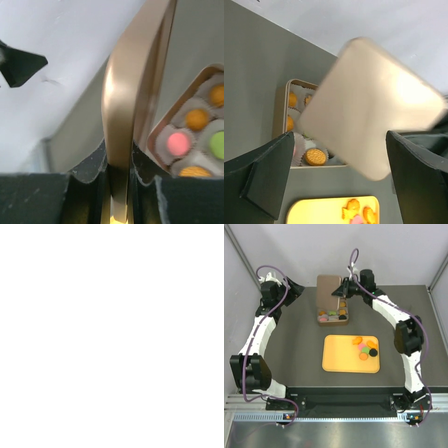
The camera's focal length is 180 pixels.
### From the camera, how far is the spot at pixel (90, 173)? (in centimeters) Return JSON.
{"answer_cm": 7.4}

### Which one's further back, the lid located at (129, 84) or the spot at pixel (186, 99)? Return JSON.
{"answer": "spot at pixel (186, 99)"}

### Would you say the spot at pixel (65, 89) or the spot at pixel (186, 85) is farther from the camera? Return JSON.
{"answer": "spot at pixel (65, 89)"}

